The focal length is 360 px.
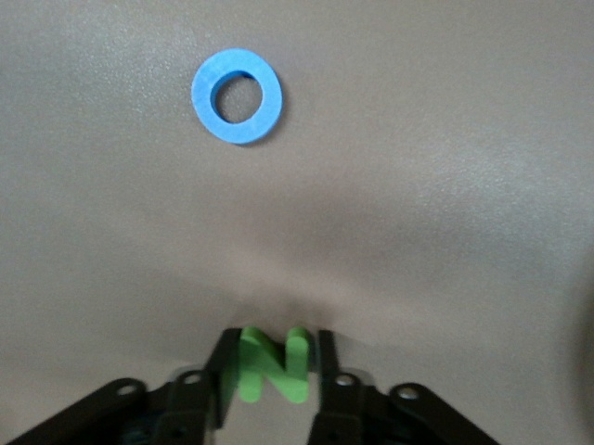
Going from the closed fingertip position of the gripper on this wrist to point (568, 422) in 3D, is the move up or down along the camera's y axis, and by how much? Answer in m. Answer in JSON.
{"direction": "down", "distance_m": 0.025}

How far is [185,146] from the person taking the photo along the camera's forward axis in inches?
5.40

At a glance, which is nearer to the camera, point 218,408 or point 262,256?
point 218,408

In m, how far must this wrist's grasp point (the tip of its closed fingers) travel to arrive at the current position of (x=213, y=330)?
0.034

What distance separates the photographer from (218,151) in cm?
13.7

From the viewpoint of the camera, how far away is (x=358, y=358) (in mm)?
154

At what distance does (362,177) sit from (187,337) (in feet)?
0.326

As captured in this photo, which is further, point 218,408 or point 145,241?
point 145,241

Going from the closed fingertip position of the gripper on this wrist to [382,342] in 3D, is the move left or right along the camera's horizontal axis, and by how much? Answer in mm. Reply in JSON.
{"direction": "right", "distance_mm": 46}

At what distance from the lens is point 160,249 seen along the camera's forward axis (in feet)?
0.477

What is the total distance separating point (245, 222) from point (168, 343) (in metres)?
0.063

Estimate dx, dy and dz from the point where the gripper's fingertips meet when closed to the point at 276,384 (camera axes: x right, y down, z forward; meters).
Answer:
(0.000, 0.004, -0.014)

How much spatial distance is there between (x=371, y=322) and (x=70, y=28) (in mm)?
161

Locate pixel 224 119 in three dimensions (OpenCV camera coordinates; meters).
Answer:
(-0.028, -0.040, 0.134)

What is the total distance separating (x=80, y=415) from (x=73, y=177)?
0.088 metres

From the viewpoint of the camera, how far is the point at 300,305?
0.150m

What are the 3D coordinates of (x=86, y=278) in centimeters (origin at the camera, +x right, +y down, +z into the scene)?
(-8.9, 2.2, 14.8)

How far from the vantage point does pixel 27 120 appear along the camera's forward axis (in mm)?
136

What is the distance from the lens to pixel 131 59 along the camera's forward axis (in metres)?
0.131

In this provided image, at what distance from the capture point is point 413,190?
139 mm

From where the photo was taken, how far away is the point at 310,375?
15.6cm

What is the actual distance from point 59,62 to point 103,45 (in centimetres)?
1.8

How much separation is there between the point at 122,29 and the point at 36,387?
0.155 metres

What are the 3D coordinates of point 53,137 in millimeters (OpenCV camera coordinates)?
(-95, -34, 137)
